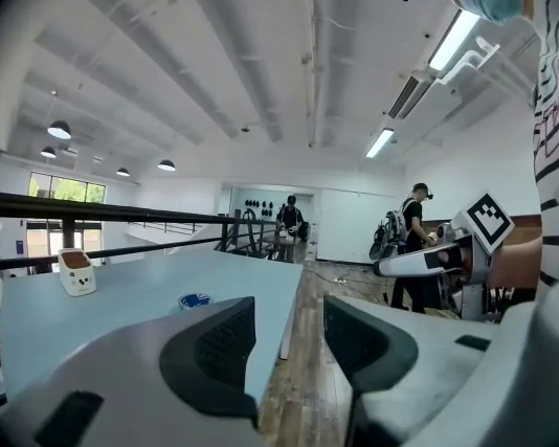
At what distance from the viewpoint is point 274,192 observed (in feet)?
19.991

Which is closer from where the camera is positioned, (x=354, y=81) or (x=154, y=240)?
(x=354, y=81)

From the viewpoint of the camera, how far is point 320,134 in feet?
13.156

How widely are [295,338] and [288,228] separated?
2.147 metres

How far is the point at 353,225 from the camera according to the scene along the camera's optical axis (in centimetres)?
448.5

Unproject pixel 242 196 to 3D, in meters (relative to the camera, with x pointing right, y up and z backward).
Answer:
(-1.532, 1.113, -6.396)

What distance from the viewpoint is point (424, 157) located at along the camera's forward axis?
3.105m

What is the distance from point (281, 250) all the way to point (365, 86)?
147.40 inches

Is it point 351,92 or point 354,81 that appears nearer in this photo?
point 354,81

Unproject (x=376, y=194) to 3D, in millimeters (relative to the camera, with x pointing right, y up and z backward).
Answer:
(2973, 907, -4312)

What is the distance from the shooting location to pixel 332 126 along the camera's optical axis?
3429 millimetres

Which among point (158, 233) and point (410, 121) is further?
point (158, 233)

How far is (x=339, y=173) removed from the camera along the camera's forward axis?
456.3 centimetres

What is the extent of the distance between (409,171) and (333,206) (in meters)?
2.684

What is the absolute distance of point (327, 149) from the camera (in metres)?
4.626

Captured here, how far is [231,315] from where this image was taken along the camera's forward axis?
0.076m

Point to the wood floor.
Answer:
(295, 394)

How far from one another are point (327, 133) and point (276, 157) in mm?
1782
